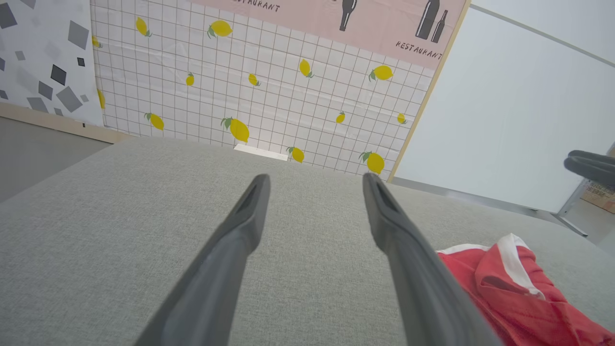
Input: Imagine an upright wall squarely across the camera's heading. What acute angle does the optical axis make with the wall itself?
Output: 61 degrees
